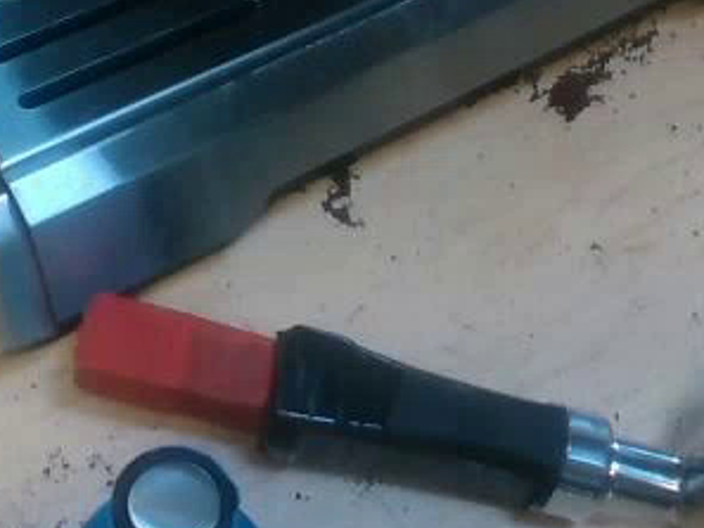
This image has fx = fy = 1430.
<question>Checking: how far is the drip tray located at 252,3 from my camera right now?</question>
<answer>360 mm.</answer>
<question>Checking: how far is pixel 375,245 from my camera right now?</question>
<answer>396 mm.</answer>
<question>Checking: how far is pixel 608,192 from my camera right now?</question>
<answer>415 mm.</answer>
<question>Checking: how far is pixel 482,460 from my camera right now?</question>
<answer>342 mm.</answer>
